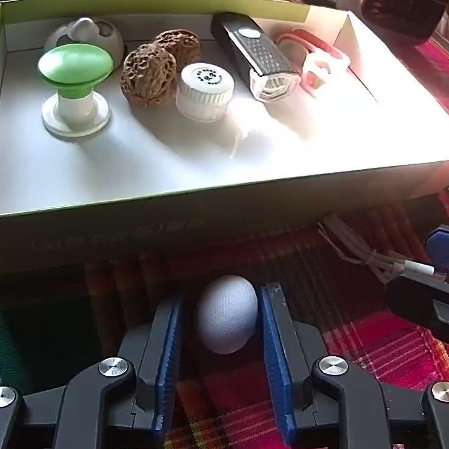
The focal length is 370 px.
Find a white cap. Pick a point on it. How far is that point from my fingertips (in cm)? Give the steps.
Where the fingertips would meet: at (217, 297), depth ~ 13.1 cm
White cap: at (205, 91), depth ~ 16.8 cm
Ahead = object depth - fingertip depth = 16.8 - 13.1 = 3.7 cm
Right of the fingertips ~ -0.6 cm
Down from the fingertips ~ -8.5 cm
Distance = sqrt(ahead**2 + right**2 + down**2) = sqrt(3.7**2 + (-0.6)**2 + (-8.5)**2) = 9.3 cm
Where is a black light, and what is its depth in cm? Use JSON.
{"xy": [259, 55], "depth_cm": 19.3}
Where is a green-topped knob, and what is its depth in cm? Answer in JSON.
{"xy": [74, 70], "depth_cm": 13.9}
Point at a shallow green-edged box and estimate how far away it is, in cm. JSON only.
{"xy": [159, 237], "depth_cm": 12.6}
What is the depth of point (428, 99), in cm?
19.5
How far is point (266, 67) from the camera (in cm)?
18.8
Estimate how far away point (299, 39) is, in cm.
22.8
